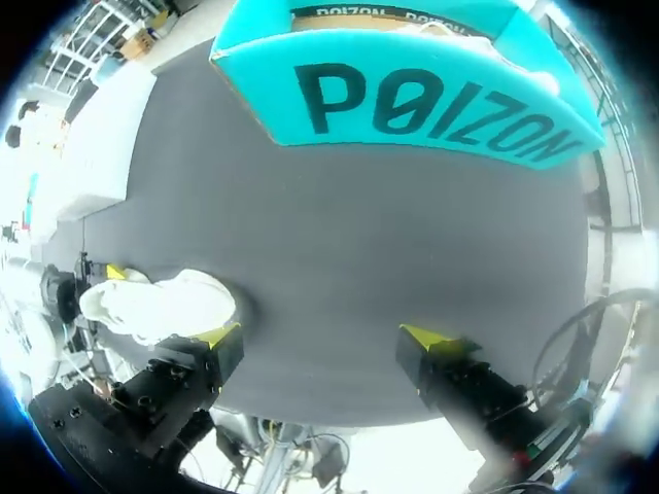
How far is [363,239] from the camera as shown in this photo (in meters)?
0.231

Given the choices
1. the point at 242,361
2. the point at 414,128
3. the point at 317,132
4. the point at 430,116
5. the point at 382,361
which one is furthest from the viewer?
the point at 242,361

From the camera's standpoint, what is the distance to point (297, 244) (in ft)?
0.788

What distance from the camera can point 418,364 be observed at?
7.8 cm

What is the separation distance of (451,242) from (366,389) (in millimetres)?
215

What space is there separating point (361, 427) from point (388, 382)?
0.339ft

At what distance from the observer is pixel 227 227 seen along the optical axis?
0.819 feet

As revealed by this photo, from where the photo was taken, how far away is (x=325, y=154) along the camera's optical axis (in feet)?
0.759

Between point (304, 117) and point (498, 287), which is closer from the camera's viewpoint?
point (304, 117)

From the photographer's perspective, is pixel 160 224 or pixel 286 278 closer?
pixel 286 278

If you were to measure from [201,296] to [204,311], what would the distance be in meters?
0.017

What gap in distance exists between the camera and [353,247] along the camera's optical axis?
23.3cm

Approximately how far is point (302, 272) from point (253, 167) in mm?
139

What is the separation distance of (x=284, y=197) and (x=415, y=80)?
180mm

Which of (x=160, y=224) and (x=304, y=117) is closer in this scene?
(x=304, y=117)

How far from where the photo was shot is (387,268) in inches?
9.06

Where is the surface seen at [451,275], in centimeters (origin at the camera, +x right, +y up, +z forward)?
(15.1, -3.2, 22.1)

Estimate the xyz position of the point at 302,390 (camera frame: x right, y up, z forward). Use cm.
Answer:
(-2.8, -19.4, 25.0)

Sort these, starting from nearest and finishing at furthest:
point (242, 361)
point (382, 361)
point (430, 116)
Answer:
point (430, 116)
point (382, 361)
point (242, 361)

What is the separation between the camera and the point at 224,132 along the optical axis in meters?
0.244

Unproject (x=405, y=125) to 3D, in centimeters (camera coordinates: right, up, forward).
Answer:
(7.9, 11.8, 17.3)

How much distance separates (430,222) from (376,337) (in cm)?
14.6

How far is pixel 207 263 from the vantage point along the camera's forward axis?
10.06 inches
